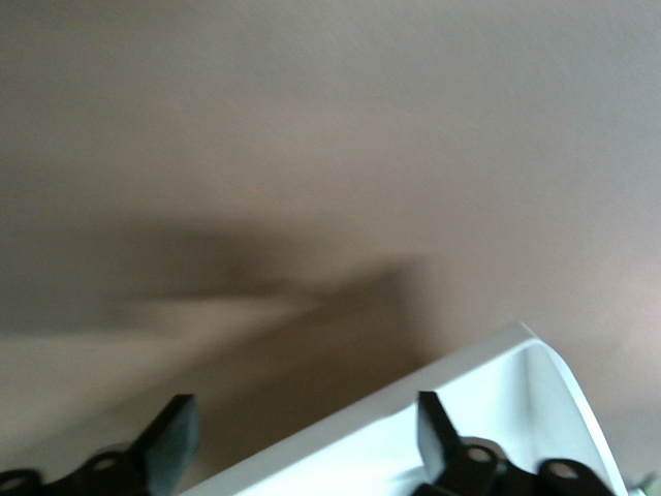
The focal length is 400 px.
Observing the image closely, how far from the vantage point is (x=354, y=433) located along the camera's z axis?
15.1 centimetres

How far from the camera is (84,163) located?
143 mm

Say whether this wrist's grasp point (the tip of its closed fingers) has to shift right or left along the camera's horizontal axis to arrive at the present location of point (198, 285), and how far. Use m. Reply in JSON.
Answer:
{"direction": "left", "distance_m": 0.053}

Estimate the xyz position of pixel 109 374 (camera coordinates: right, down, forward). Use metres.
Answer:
(-0.115, 0.063, 0.203)

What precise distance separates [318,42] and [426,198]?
0.297ft

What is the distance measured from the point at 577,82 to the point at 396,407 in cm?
17.0

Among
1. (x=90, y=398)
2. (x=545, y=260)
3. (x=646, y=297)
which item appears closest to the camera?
(x=90, y=398)

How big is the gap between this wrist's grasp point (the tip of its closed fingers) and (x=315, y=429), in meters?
0.011

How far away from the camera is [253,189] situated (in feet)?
0.553

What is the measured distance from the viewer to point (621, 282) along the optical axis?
30.4cm

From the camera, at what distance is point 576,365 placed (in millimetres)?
366

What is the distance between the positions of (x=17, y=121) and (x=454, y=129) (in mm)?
167

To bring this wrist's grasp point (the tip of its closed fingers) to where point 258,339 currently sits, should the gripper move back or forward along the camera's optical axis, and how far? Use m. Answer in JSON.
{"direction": "forward", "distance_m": 0.057}

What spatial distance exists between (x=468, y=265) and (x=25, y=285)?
22.0 cm

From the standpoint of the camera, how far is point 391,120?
169mm

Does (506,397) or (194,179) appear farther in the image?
(506,397)

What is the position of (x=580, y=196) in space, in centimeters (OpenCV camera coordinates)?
(14.6, -3.3, 23.4)

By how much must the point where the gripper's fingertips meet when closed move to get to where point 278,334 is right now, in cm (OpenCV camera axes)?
(-2.1, -1.7, 5.9)

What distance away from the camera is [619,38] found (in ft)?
0.590

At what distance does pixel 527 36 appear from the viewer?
166 millimetres

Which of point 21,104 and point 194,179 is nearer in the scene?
point 21,104

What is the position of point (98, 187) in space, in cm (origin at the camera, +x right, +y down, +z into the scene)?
(-8.8, -2.4, 14.9)

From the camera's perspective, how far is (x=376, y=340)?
25.4 cm

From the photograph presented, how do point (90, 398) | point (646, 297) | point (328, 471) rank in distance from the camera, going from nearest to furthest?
point (328, 471)
point (90, 398)
point (646, 297)

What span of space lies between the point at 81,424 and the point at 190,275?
0.116m

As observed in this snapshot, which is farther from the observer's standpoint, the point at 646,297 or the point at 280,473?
the point at 646,297

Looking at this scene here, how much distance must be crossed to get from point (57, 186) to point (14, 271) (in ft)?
0.141
